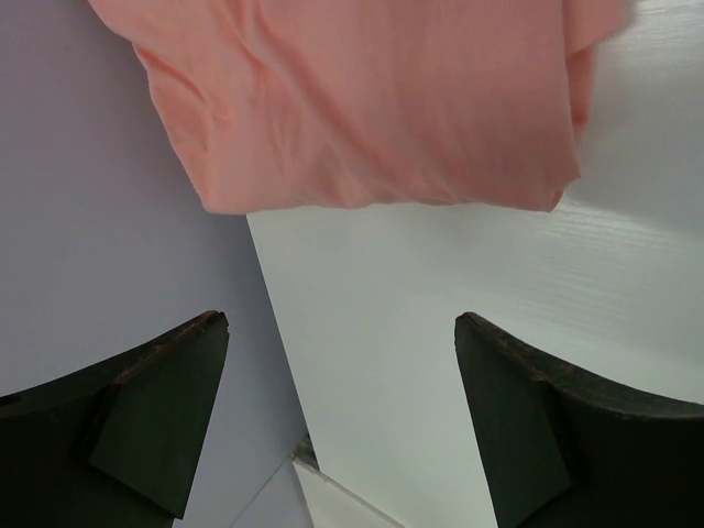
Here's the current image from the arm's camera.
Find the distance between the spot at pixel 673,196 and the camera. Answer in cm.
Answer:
15.0 centimeters
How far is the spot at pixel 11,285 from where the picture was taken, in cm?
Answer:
24.6 centimeters
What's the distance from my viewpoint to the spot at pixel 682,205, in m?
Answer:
0.149 meters
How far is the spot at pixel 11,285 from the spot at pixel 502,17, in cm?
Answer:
28.2 centimeters
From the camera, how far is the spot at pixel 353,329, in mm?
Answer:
308 millimeters
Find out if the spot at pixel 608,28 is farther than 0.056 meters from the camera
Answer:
yes
